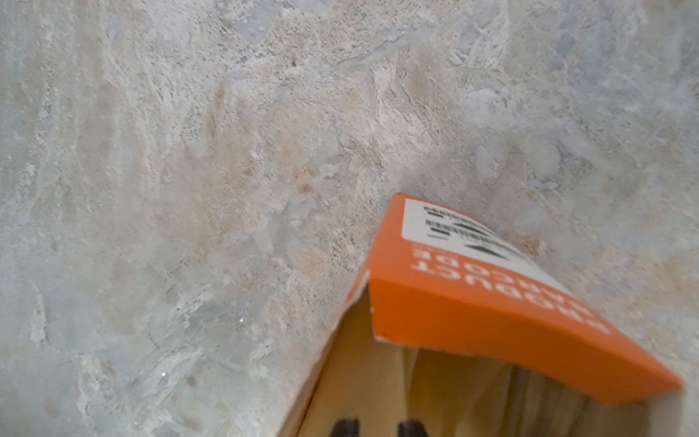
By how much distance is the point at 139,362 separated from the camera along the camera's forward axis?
23.0cm

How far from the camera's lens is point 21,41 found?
236mm

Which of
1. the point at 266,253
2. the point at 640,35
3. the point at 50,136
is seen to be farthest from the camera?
the point at 50,136

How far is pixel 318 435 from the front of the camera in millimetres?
148

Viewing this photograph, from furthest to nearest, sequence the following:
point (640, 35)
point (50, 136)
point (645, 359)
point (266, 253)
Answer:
point (50, 136) > point (266, 253) > point (640, 35) > point (645, 359)

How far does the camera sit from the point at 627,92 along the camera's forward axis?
175 millimetres

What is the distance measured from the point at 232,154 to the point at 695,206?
185 mm

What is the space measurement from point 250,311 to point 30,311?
0.110 meters

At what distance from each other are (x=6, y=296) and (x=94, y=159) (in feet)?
0.251

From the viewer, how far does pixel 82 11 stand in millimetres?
227

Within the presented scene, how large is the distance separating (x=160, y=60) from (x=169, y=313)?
0.348 feet

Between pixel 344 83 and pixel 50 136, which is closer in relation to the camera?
pixel 344 83

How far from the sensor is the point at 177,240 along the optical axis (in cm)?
22.2

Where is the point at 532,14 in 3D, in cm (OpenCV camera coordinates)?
(7.2, -7.6, 18.1)

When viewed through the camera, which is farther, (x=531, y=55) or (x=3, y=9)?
(x=3, y=9)

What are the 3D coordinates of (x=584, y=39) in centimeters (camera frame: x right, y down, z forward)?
(9.1, -6.5, 17.7)

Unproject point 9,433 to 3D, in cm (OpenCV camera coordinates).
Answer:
(-15.8, 9.3, 24.8)

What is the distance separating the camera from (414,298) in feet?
0.260

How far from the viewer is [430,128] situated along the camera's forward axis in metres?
0.193

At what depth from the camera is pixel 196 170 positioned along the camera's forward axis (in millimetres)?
218

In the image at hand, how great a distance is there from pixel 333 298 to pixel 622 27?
15.2 cm

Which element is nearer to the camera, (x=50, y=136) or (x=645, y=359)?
(x=645, y=359)

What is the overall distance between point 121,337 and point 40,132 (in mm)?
98
